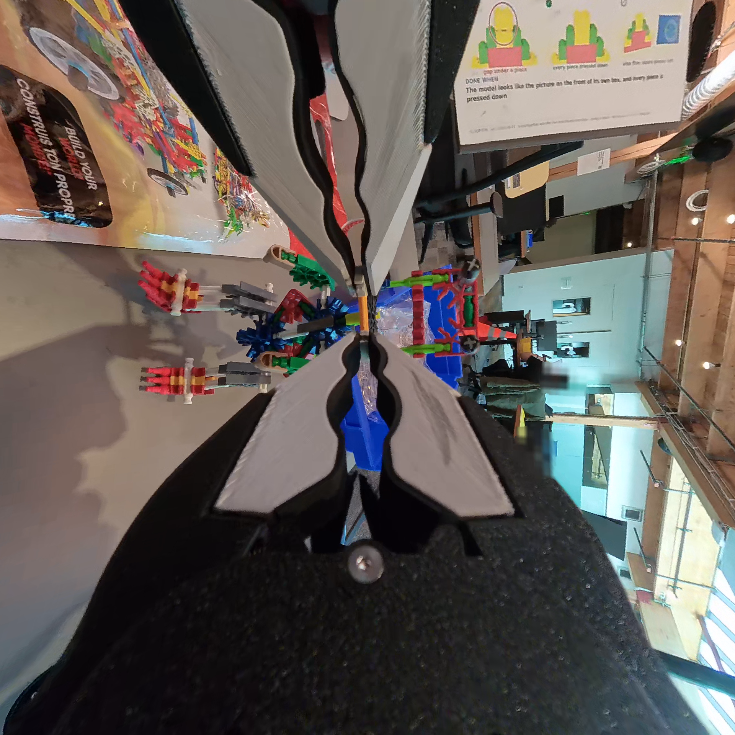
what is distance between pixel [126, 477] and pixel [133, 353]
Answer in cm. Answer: They're about 8.2cm apart.
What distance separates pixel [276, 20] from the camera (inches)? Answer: About 3.1in.
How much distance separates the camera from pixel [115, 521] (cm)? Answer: That's 19.7cm.
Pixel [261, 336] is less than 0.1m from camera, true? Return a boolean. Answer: false
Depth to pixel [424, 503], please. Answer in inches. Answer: It's 2.6in away.
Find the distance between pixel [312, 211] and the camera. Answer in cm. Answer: Looks like 11.1cm.
